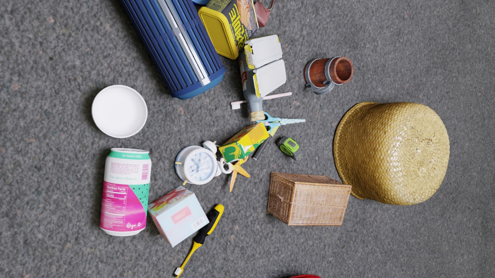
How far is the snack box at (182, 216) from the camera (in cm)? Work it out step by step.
Opposite edges: (156, 228), (199, 202)
Real span ≈ 10.7 cm
Span in pixels = √((199 - 156)² + (228 - 202)²) = 50 px
Focal length ≈ 350 px
Distance = focal length · real span / span in pixels = 350 · 10.7 / 50 = 74.9 cm
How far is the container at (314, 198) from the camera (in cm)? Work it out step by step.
Opposite edges: (268, 197), (347, 203)
Real span ≈ 20.7 cm
Span in pixels = √((347 - 268)² + (203 - 197)²) = 79 px
Distance = focal length · real span / span in pixels = 350 · 20.7 / 79 = 91.7 cm
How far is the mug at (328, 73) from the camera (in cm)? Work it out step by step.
Opposite edges: (303, 74), (353, 74)
Real span ≈ 13.0 cm
Span in pixels = 353 - 303 = 50 px
Distance = focal length · real span / span in pixels = 350 · 13.0 / 50 = 91.0 cm
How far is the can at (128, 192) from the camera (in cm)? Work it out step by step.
Opposite edges: (129, 148), (122, 236)
Real span ≈ 17.8 cm
Span in pixels = √((129 - 122)² + (236 - 148)²) = 88 px
Distance = focal length · real span / span in pixels = 350 · 17.8 / 88 = 70.8 cm
